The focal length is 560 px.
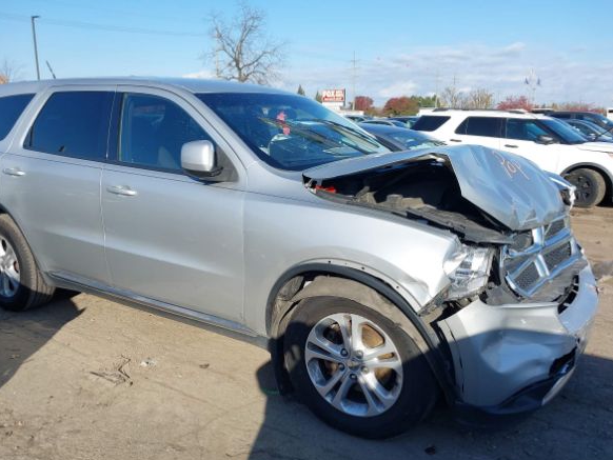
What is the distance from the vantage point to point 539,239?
10.6ft

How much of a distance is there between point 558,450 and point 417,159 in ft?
5.59

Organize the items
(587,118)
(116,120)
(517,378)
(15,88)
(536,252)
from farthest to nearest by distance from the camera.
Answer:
(587,118) > (15,88) > (116,120) > (536,252) > (517,378)

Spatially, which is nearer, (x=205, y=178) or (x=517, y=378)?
(x=517, y=378)

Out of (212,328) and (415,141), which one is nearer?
(212,328)

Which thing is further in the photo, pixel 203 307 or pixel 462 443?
pixel 203 307

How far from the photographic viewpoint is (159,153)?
148 inches

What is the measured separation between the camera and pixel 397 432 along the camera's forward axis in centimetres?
291

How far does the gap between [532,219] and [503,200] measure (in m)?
0.21

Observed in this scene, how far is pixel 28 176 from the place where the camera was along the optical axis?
14.3ft

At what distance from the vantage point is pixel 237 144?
340cm

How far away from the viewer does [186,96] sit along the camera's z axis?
3.69 metres

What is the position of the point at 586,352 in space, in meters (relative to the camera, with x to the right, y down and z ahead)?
(2.01, 0.88, 4.04)

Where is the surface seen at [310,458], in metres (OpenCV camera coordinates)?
(0.02, 1.18, 2.88)

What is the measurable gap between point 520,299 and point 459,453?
879 mm

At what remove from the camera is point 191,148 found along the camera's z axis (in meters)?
3.21

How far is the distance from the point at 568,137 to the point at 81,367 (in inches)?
397

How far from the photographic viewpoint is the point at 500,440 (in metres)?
3.05

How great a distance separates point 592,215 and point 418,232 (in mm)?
8424

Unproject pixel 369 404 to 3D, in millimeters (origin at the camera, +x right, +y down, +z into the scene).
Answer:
(333, 931, 2967)

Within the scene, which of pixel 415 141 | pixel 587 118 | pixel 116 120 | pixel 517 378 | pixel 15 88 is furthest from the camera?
pixel 587 118

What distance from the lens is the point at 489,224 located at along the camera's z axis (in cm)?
300

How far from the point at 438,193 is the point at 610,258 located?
4.35m
